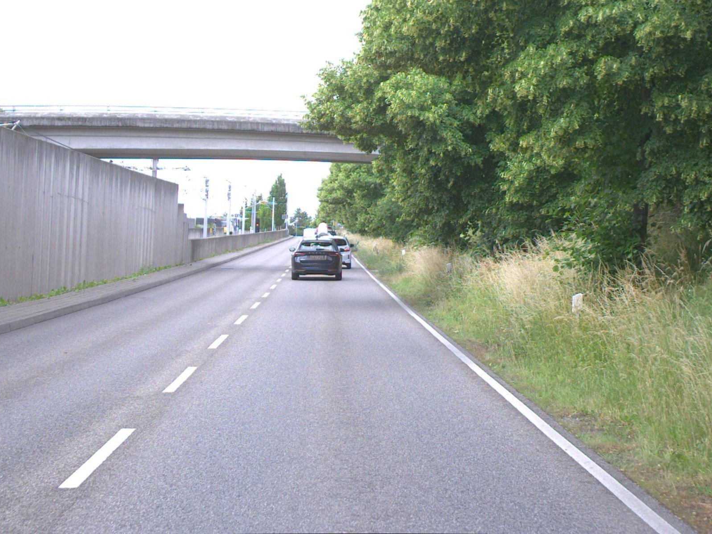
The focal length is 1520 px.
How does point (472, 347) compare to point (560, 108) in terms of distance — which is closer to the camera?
point (560, 108)

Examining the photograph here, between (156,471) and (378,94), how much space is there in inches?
953

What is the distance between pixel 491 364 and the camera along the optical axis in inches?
762

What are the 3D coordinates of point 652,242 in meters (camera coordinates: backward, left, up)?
(-20.77, -4.04, 0.33)

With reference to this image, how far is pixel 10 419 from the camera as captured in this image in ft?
42.6

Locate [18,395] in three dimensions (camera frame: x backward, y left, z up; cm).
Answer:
(-1486, 329, -125)

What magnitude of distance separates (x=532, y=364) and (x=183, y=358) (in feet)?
14.5

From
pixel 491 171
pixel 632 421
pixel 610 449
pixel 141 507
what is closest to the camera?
pixel 141 507

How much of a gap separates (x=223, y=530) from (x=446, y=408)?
248 inches

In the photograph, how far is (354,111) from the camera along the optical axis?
34.3m

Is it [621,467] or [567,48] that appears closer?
[621,467]

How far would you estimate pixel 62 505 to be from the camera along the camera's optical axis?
8.84 m

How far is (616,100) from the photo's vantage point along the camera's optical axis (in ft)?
75.2

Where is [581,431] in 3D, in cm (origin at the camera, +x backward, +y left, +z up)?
(-1253, -185, -135)

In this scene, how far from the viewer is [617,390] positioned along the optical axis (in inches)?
568

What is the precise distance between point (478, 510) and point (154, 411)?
5.48m

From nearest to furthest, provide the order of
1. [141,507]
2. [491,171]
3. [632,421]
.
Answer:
[141,507], [632,421], [491,171]

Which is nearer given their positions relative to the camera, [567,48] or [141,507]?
[141,507]

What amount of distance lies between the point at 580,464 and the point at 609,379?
5218 mm

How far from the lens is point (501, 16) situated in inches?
809

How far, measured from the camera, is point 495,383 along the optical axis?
16.6 m

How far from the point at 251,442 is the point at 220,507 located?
2816 millimetres

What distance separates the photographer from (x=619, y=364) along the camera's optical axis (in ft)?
54.0
